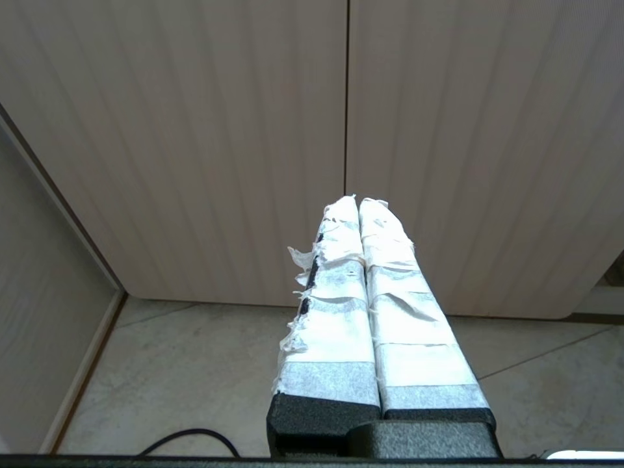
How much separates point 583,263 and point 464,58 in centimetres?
41.6

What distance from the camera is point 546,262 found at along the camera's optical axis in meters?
0.662

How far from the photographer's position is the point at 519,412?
725mm

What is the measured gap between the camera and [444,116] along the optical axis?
18.95 inches

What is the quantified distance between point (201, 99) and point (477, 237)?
42.7 cm

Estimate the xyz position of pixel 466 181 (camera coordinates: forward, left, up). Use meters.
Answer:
(0.550, -0.200, 0.069)

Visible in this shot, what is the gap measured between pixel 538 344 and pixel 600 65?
1.845ft

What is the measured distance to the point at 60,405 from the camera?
72.9 centimetres

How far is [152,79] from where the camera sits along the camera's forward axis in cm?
48.0

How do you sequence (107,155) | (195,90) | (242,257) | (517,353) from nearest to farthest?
(195,90), (107,155), (242,257), (517,353)

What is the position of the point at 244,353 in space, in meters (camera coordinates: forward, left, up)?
(0.822, 0.130, -0.229)

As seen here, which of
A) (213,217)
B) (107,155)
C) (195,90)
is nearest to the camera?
(195,90)

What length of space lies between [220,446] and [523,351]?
57.5cm

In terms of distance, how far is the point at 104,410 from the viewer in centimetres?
75.4

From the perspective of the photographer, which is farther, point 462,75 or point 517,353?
point 517,353

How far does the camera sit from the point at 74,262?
0.749 metres

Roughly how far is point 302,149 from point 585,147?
335mm

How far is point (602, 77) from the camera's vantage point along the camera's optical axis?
428mm

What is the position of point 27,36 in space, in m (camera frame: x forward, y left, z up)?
(0.453, 0.295, 0.206)

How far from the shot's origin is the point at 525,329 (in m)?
0.831

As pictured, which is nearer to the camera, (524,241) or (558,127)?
(558,127)

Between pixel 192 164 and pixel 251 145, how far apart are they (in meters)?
0.090

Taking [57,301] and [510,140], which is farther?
[57,301]
